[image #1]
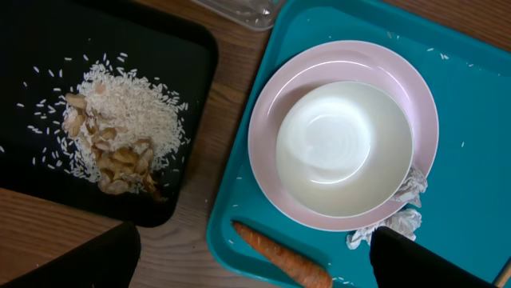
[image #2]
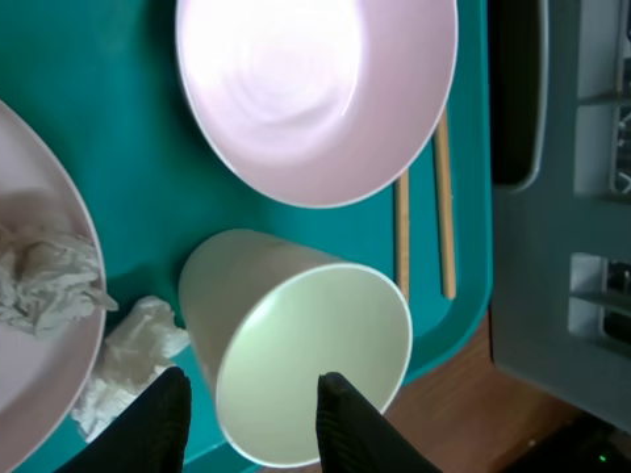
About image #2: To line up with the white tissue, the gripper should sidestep left.
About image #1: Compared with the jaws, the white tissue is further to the right in the image.
